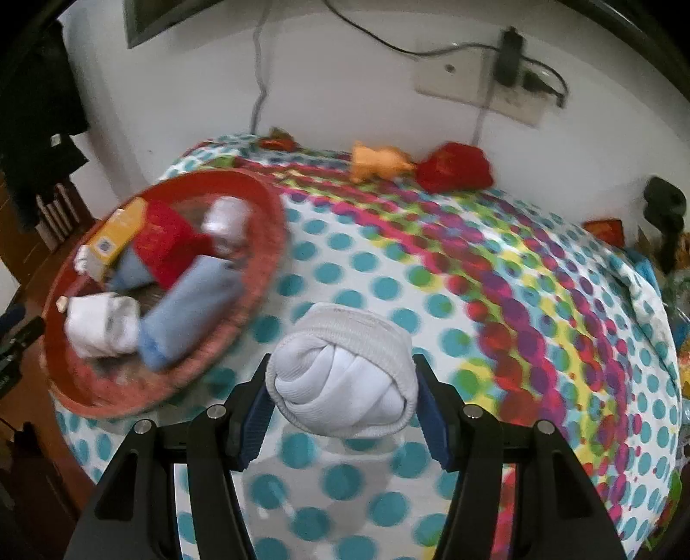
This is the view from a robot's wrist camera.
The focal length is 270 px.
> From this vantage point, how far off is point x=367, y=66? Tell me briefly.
Somewhere near 26.0cm.
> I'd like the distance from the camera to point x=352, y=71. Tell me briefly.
The depth is 27.3cm.
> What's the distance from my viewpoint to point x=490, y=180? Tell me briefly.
It's about 28.7cm away.
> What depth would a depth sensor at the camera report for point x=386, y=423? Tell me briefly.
Roughly 9.2cm.
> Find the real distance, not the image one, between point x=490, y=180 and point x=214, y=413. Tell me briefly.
~36.7cm
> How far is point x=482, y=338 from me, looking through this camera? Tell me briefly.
About 18.3cm.
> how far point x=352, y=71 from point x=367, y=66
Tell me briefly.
2.4cm
